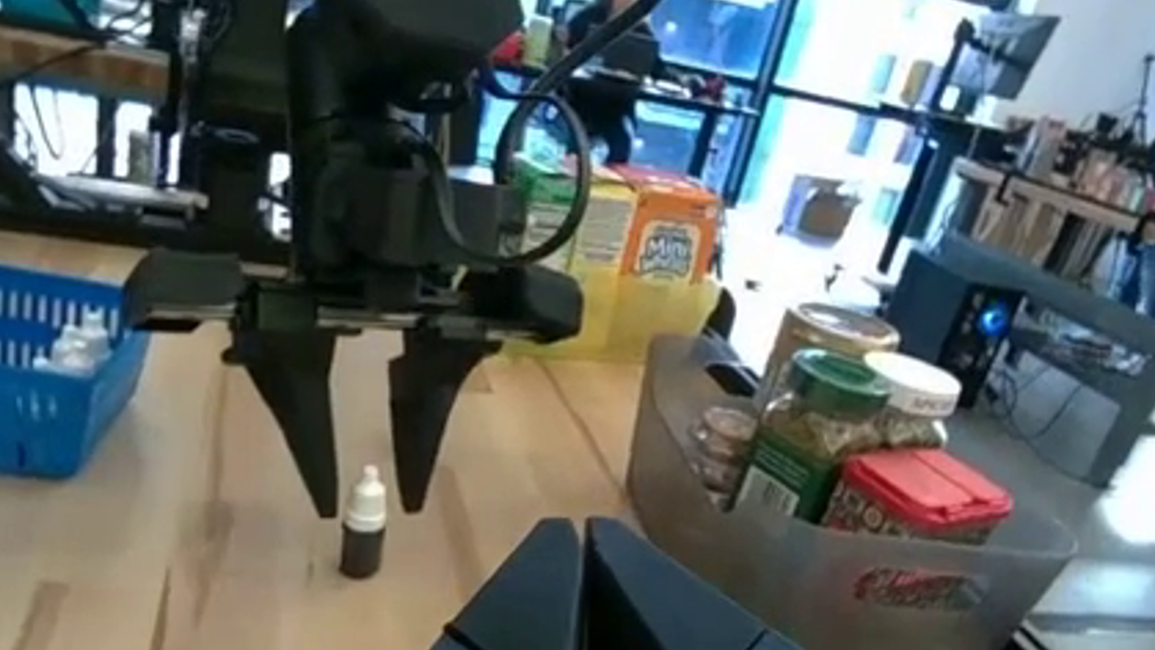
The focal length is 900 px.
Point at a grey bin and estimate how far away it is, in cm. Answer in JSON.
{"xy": [789, 568], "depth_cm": 33.3}
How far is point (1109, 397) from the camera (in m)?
3.109
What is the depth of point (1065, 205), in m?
3.175
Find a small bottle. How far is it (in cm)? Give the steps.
Position in the image: (362, 527)
Edges: (360, 577), (368, 468)
Apparent span = √((368 - 360)² + (577 - 468)²) = 109 px
Actual span ≈ 4.6 cm
Distance = focal length · actual span / apparent span = 900 · 4.6 / 109 = 38.0 cm
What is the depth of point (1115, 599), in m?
2.317
